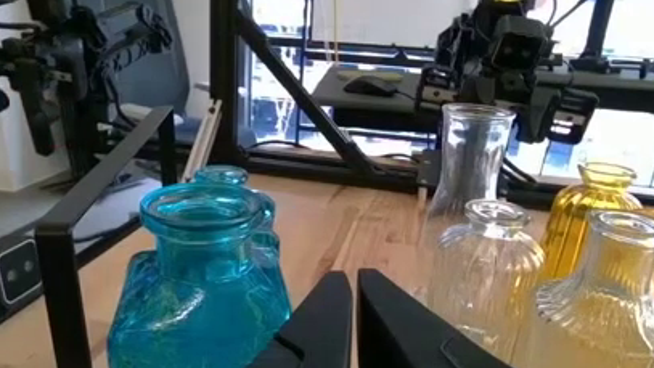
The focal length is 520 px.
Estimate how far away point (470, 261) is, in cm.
29.1
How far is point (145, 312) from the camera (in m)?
0.182
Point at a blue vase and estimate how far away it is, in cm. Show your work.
Position in the image: (201, 314)
Opposite edges: (122, 292), (286, 292)
Size in pixels = 286 - 122 = 164 px
Physical size ~ 6.2 cm
Distance from the camera = focal length * physical size / size in pixels = 520 * 6.2 / 164 = 19.7 cm
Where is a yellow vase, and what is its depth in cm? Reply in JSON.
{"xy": [601, 193], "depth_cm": 34.2}
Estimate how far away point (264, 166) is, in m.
0.819
